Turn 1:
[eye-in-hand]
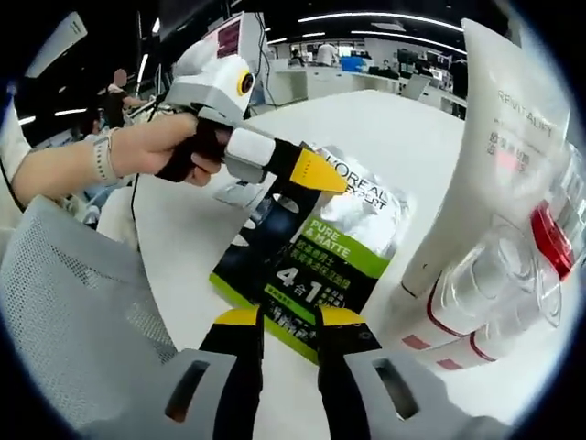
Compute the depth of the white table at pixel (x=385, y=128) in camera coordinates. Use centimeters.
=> 38.4
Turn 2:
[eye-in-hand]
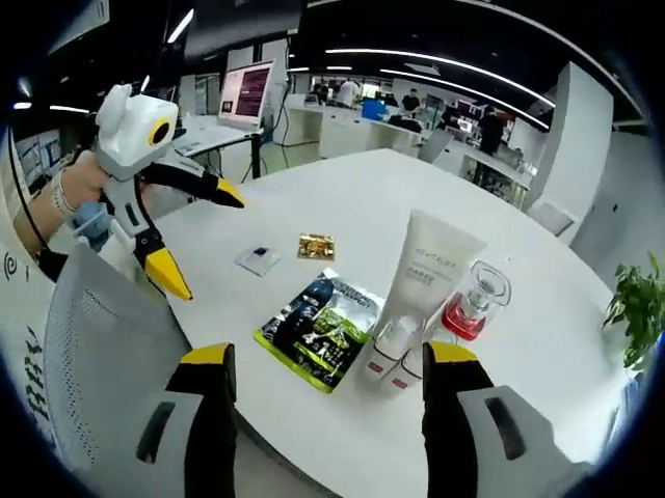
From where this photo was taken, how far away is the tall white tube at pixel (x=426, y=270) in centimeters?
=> 15.5
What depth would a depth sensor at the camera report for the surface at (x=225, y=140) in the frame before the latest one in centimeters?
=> 12.9
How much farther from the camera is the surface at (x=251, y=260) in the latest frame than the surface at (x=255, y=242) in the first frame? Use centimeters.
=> 19.3
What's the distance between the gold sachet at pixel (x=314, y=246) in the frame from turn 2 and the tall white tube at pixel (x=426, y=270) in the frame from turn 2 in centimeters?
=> 26.4
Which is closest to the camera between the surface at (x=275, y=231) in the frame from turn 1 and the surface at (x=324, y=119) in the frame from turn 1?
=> surface at (x=275, y=231) in the frame from turn 1
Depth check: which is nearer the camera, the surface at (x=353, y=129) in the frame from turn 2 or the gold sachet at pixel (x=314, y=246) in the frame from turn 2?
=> gold sachet at pixel (x=314, y=246) in the frame from turn 2
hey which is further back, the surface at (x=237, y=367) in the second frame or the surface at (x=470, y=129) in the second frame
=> surface at (x=470, y=129) in the second frame
